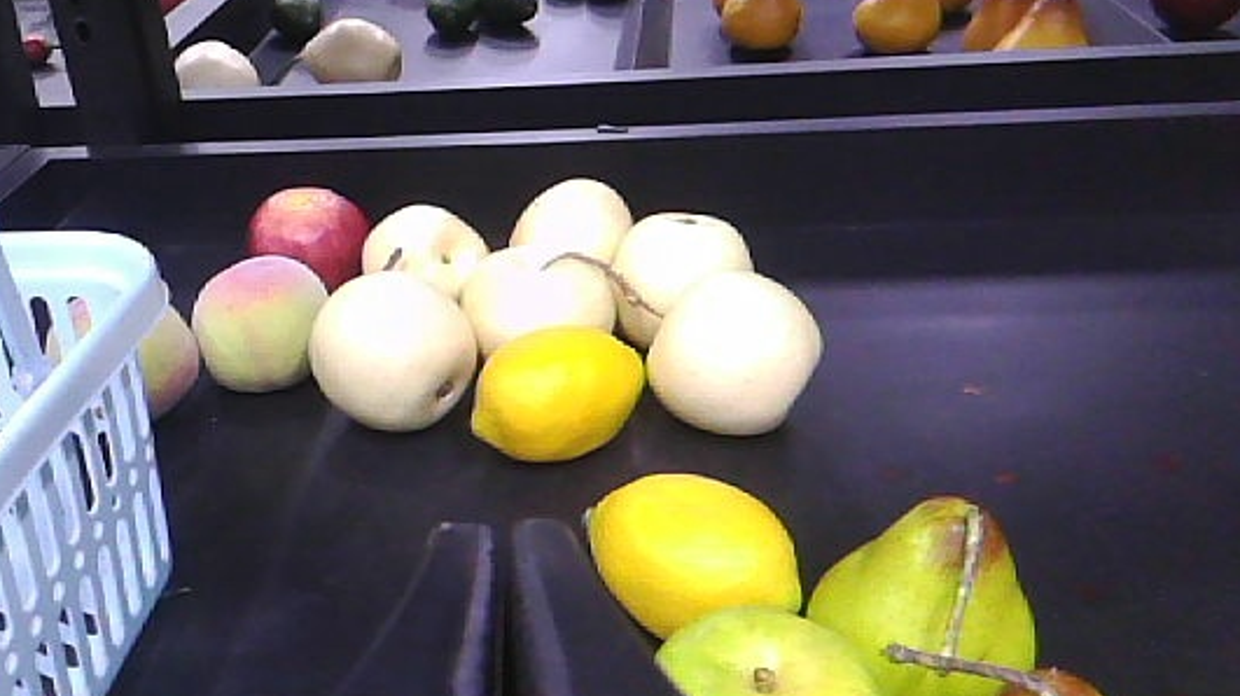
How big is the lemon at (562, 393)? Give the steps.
True size: about 8.1 cm
Endpoints: (475, 393), (638, 393)
Size in pixels = 638 - 475 = 163 px
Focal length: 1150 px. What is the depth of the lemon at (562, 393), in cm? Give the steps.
Depth = focal length * true size / size in pixels = 1150 * 8.1 / 163 = 57.1 cm
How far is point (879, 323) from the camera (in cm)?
67.8
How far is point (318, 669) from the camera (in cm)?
46.8
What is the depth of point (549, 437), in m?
0.553
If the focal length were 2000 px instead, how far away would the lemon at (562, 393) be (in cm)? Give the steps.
Depth = focal length * true size / size in pixels = 2000 * 8.1 / 163 = 99.4 cm
